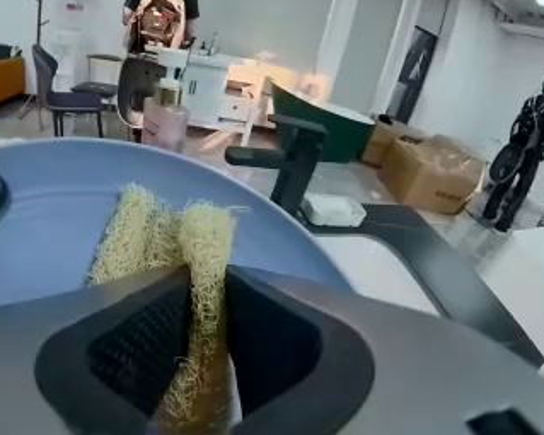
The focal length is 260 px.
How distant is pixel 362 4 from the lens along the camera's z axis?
2.327 metres

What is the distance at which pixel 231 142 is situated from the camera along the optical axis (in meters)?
2.530

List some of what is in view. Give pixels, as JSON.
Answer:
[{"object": "yellow scrubber", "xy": [152, 234]}]

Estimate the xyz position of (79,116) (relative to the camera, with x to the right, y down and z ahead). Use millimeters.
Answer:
(-1873, -900, 1924)

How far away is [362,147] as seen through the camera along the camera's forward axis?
9.053ft

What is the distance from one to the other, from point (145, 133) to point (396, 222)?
22.55 inches

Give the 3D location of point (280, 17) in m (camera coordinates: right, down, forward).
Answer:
(0.187, -2.069, 2.221)

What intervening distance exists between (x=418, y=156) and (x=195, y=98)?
2114 millimetres

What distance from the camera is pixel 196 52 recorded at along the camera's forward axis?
204.7 centimetres

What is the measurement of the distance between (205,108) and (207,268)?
7.557 ft

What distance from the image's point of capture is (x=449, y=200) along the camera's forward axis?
235.8 cm

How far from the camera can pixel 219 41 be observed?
2183mm

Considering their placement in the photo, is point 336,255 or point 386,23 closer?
point 336,255

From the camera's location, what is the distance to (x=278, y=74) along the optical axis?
2620 millimetres

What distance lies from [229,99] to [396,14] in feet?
8.116

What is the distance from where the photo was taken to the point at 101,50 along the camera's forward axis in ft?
5.853

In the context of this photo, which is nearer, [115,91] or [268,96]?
[115,91]

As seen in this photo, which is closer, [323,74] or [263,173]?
[263,173]
